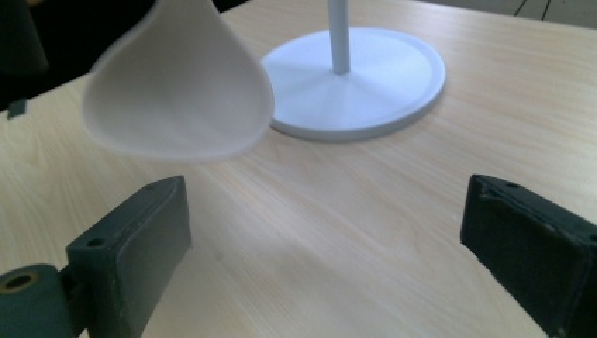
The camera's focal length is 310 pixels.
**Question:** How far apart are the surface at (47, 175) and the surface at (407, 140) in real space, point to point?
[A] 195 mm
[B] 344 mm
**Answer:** B

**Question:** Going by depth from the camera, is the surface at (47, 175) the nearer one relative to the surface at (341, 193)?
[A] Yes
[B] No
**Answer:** B

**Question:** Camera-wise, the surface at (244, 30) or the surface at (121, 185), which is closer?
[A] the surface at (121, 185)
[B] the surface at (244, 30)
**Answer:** A

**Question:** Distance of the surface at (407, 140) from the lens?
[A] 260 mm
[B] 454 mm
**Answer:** A

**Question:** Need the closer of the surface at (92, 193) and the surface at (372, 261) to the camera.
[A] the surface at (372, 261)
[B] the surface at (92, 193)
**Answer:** A

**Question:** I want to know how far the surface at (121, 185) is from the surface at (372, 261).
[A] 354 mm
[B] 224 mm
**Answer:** B

